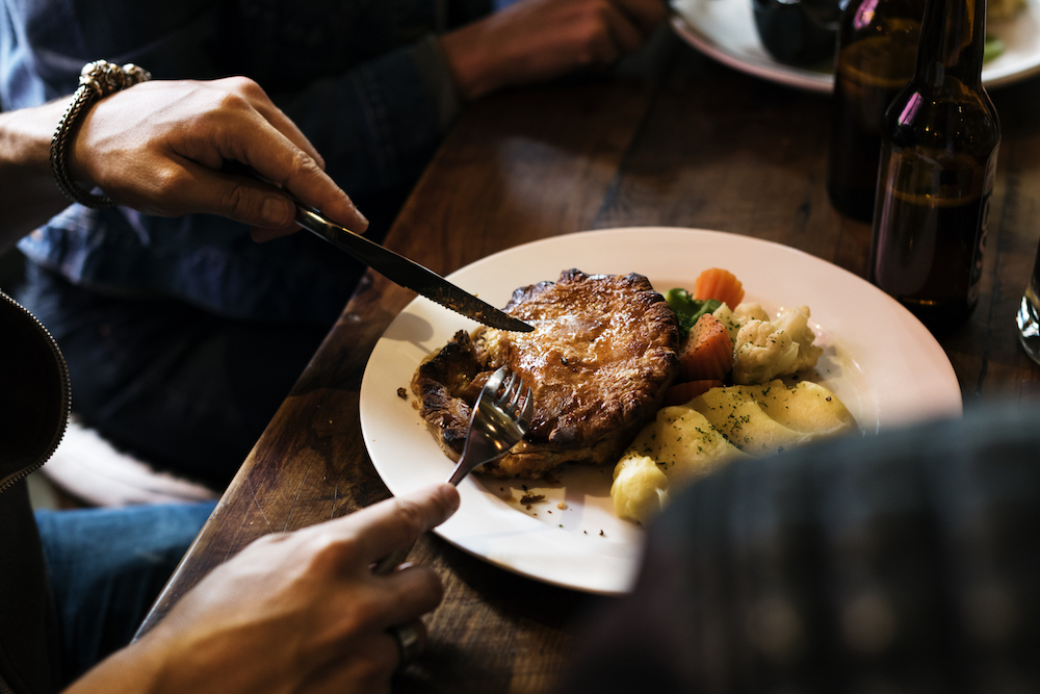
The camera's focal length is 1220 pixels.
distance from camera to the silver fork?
20.2 inches
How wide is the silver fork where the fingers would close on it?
1.0 inches
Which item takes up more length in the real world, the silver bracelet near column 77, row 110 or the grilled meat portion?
The grilled meat portion
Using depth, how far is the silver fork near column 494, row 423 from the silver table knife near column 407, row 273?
4.1 inches
